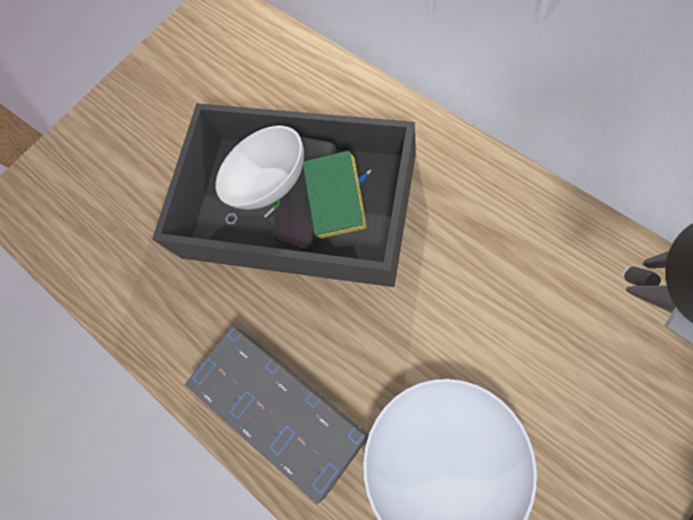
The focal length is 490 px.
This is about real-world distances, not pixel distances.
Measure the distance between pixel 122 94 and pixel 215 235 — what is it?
309mm

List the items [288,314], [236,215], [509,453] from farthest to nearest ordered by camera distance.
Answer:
1. [236,215]
2. [288,314]
3. [509,453]

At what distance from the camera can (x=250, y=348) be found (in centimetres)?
58.7

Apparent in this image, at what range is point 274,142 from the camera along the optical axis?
2.123 feet

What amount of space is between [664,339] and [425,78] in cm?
129.2

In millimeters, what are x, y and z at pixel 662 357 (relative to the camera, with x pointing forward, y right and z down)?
(547, 371, 115)

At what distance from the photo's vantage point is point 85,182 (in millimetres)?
756

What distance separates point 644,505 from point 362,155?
1.785 ft

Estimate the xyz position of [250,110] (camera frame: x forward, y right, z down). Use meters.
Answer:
(0.658, -0.128, -0.199)

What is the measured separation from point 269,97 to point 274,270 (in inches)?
11.06

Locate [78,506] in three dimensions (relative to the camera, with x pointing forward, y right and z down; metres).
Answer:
(1.369, -0.725, 0.668)

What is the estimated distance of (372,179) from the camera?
26.68 inches

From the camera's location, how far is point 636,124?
1.454 meters

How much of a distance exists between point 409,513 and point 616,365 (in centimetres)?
29.2

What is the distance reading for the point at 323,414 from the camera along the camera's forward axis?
1.800ft

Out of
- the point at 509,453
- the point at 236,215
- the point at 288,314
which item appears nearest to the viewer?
the point at 509,453

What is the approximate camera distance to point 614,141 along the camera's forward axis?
57.01 inches

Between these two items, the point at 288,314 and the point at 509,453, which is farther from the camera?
the point at 288,314

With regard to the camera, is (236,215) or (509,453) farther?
(236,215)

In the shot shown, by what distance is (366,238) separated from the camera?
2.135 feet

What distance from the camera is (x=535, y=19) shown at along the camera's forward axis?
1634 millimetres

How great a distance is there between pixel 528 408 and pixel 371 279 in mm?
240
